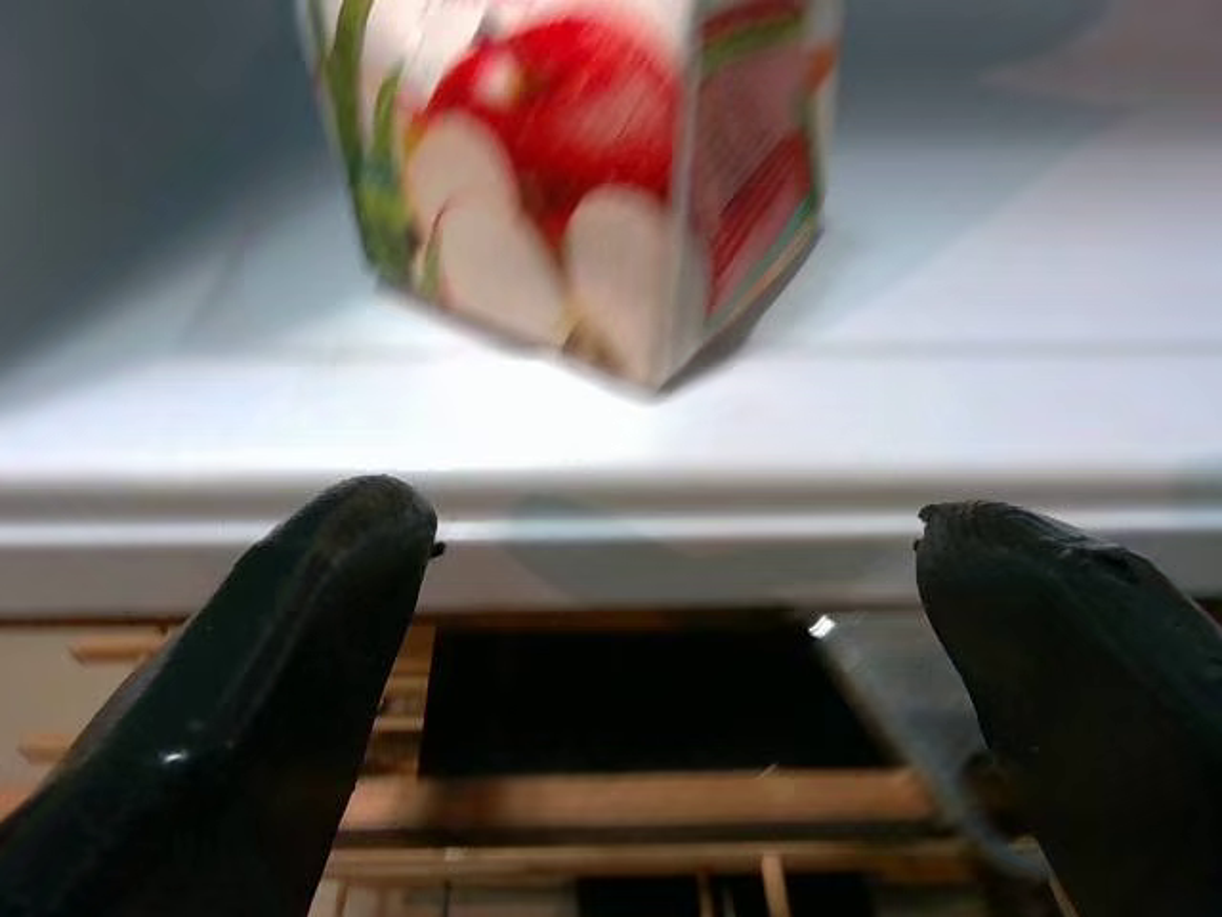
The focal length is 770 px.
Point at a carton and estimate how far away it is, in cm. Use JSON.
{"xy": [587, 176], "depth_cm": 11.3}
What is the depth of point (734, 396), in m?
0.129
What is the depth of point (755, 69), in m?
0.111
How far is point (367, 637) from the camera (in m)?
0.082
